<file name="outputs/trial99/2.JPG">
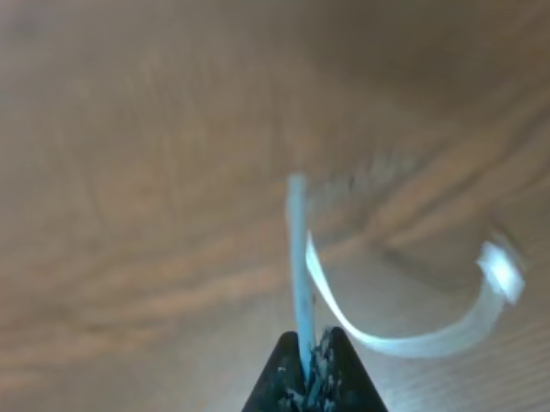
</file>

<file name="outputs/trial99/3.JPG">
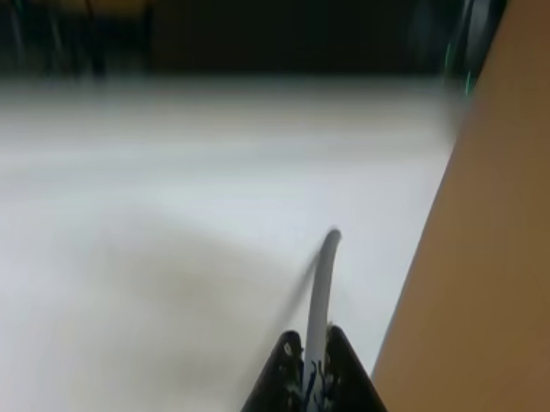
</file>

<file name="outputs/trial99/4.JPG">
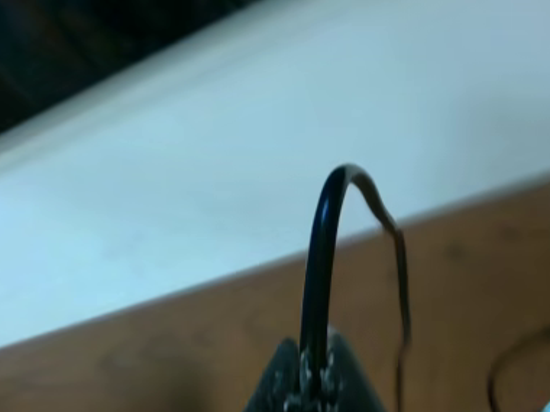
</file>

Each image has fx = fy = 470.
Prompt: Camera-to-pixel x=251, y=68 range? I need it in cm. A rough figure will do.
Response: Close to 54 cm.

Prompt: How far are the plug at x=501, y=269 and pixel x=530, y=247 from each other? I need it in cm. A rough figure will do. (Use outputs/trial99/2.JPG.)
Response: Best guess: 2 cm.

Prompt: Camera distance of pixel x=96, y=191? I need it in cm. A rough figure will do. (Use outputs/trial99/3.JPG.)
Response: About 27 cm from the camera.

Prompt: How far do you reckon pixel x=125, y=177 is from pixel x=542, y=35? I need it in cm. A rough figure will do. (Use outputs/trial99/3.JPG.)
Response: Looks like 28 cm.

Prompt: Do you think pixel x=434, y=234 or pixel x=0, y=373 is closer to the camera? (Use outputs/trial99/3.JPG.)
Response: Pixel x=0, y=373 is closest.

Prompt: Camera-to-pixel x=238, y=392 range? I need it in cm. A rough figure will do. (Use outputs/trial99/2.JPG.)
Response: Its depth is about 30 cm.

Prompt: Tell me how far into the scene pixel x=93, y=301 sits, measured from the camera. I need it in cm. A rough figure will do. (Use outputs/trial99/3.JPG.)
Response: It's about 30 cm away.

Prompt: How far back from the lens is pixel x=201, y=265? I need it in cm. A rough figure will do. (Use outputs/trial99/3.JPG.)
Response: Looks like 33 cm.

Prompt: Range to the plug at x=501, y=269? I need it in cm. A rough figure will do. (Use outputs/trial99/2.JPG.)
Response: Roughly 27 cm from the viewpoint.

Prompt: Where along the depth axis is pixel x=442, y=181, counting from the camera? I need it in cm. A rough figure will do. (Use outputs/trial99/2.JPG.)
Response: Somewhere near 28 cm.

